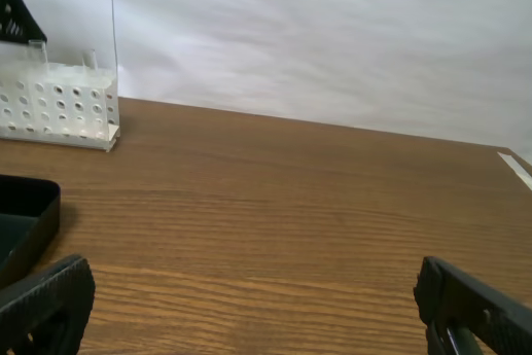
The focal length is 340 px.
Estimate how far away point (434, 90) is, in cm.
61.7
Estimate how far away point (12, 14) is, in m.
0.355
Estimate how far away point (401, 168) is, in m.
0.542
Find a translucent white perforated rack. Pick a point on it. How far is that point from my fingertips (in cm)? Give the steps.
Where the fingertips would meet: pixel (257, 272), depth: about 9.8 cm
Translucent white perforated rack: pixel (32, 99), depth: about 40.8 cm
Ahead = object depth - fingertip depth = 40.8 - 9.8 = 31.0 cm
Right of the fingertips: about -27.4 cm
Down from the fingertips: about -11.9 cm
Total distance = sqrt(ahead^2 + right^2 + down^2) = sqrt(31.0^2 + (-27.4)^2 + (-11.9)^2) = 43.1 cm
